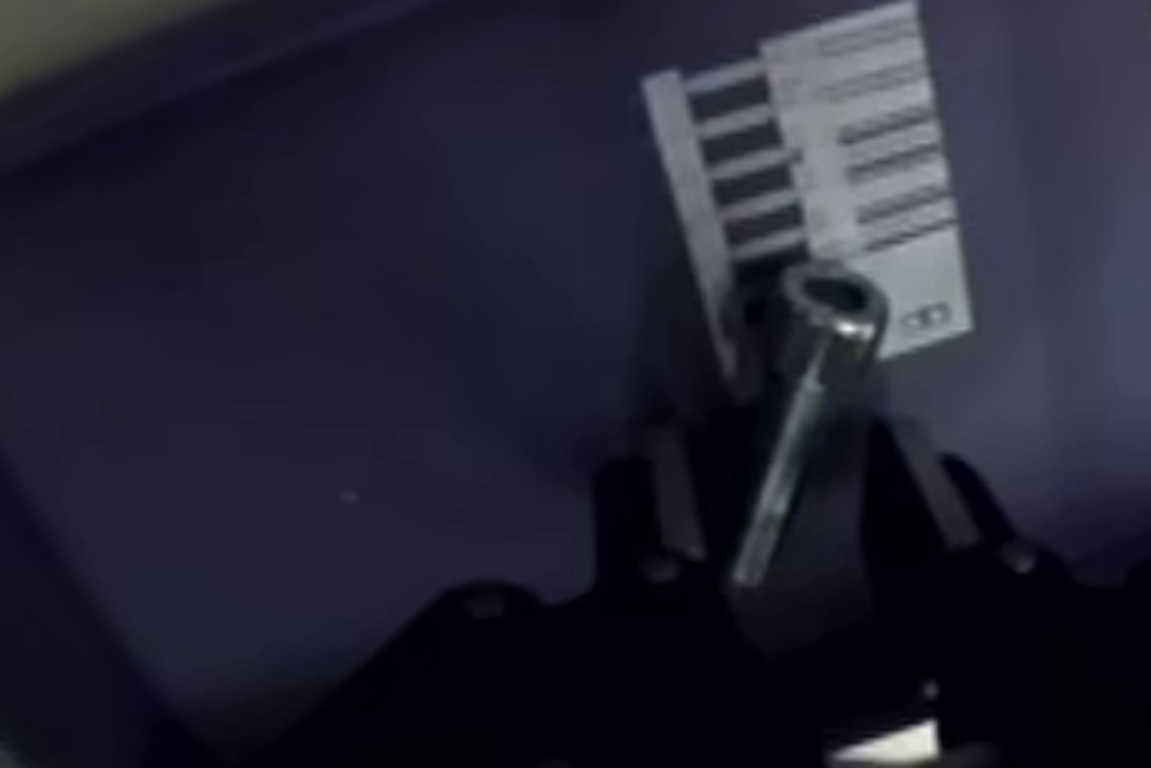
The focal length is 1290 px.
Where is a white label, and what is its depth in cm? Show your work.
Location: (799, 128)
Endpoints: (685, 236), (946, 165)
Size in pixels = sqrt((946 - 685)**2 + (236 - 165)**2) = 270 px
Real size ~ 3.6 cm
Depth = focal length * real size / size in pixels = 1290 * 3.6 / 270 = 17.2 cm
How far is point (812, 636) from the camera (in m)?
0.200
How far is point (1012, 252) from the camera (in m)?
0.169
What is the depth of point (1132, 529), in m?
0.197
